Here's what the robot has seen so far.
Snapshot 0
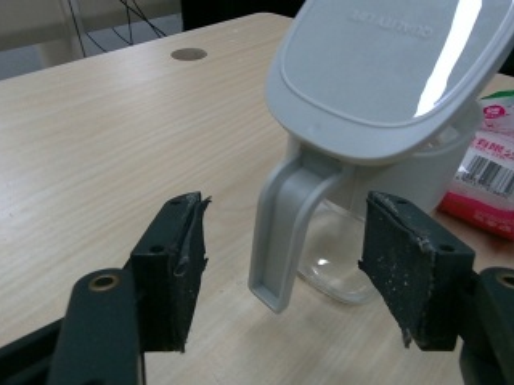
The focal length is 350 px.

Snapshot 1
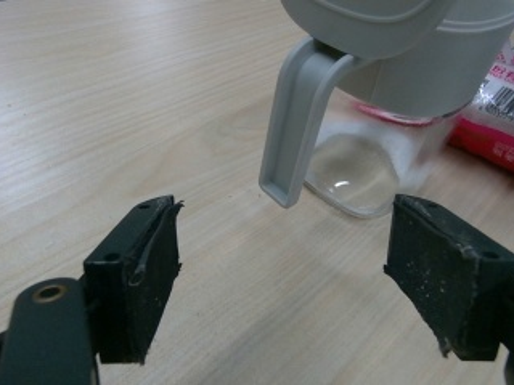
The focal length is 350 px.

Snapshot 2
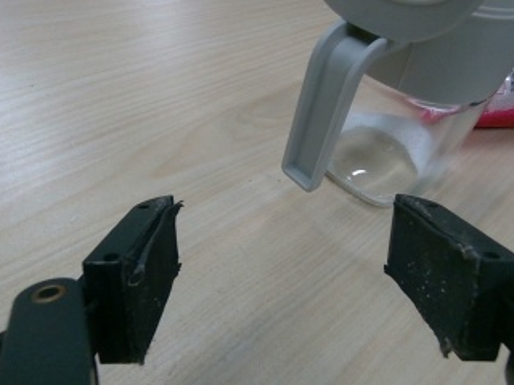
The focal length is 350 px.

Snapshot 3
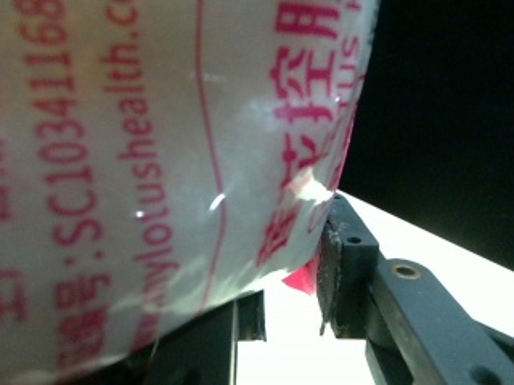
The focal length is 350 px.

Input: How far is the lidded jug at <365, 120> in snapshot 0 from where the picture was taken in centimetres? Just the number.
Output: 12.1
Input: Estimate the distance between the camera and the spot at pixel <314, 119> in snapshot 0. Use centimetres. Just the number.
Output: 12.8
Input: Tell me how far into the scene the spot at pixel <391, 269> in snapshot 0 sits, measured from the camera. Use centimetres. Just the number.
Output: 9.0
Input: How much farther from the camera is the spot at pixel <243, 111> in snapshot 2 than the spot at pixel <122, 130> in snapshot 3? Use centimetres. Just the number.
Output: 20.5
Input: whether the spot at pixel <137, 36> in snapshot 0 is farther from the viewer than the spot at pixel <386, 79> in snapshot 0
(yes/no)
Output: yes
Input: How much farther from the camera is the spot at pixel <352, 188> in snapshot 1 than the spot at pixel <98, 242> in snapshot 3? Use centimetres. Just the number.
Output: 16.3
